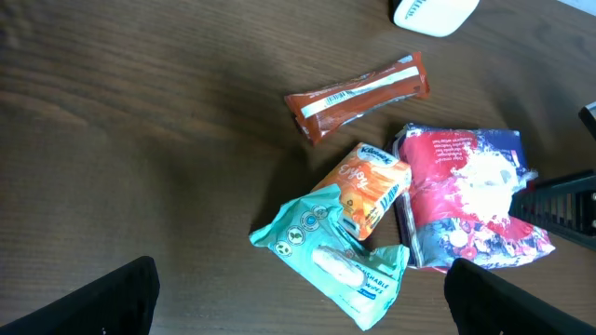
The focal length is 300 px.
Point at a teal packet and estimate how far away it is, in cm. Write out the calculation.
Position in the image: (355, 274)
Edge pixels: (283, 205), (397, 294)
Size in pixels = sqrt((397 - 283)^2 + (294 - 205)^2) = 145 px
Real size: about 10.6 cm
Depth = focal length * real size / size in pixels = 300 * 10.6 / 145 = 21.9 cm
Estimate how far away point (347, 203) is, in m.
0.230
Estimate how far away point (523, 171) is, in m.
0.270
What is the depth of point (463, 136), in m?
0.263
